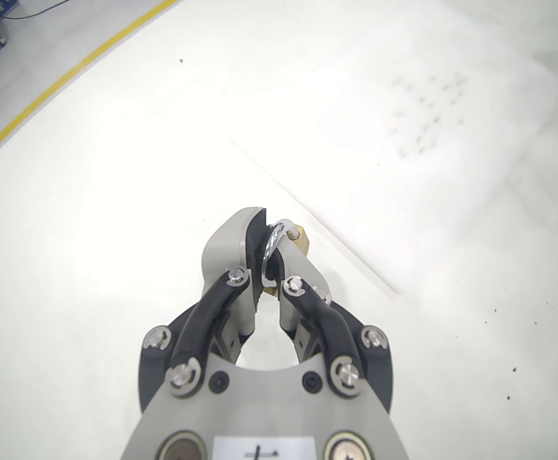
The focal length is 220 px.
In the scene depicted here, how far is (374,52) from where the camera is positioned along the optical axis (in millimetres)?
221

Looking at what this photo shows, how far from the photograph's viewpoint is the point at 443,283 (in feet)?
0.548

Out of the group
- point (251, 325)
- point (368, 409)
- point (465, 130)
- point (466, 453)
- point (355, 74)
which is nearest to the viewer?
point (368, 409)

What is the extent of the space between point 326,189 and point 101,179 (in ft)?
0.710

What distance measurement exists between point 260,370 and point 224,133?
20.3 cm

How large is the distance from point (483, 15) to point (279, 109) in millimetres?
286

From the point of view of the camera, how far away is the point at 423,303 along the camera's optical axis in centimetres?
16.4

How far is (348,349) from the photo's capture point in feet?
0.222

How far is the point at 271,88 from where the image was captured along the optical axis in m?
0.218

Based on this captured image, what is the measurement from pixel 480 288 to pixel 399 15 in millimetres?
296

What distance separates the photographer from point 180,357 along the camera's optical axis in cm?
6.3

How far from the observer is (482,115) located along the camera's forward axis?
0.650 feet

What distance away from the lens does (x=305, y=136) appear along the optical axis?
201 millimetres

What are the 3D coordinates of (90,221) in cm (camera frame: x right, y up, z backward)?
(-17.7, 0.8, -19.5)

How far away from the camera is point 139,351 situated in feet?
0.541

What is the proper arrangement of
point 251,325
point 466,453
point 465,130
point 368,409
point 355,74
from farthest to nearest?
point 355,74, point 465,130, point 466,453, point 251,325, point 368,409

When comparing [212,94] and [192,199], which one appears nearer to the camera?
[192,199]

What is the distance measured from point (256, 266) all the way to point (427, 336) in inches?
5.56

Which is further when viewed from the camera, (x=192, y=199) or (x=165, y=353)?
(x=192, y=199)

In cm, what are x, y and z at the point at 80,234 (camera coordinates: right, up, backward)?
(-18.5, -0.4, -19.2)

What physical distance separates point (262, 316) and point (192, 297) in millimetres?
58

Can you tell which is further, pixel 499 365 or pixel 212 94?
pixel 212 94

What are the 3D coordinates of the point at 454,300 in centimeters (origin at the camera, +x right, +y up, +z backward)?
(13.2, -5.3, -16.4)
